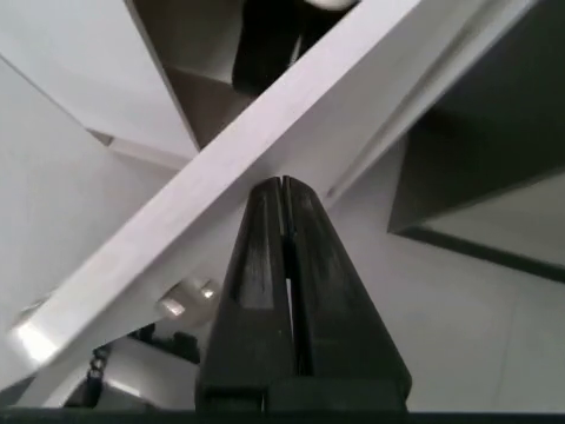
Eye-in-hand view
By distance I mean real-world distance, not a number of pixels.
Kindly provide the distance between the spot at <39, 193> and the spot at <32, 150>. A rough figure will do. ~13 centimetres
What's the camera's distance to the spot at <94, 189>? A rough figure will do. ~102 centimetres
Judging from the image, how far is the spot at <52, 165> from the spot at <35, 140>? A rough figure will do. ~9 centimetres
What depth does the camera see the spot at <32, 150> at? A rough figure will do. ~103 centimetres
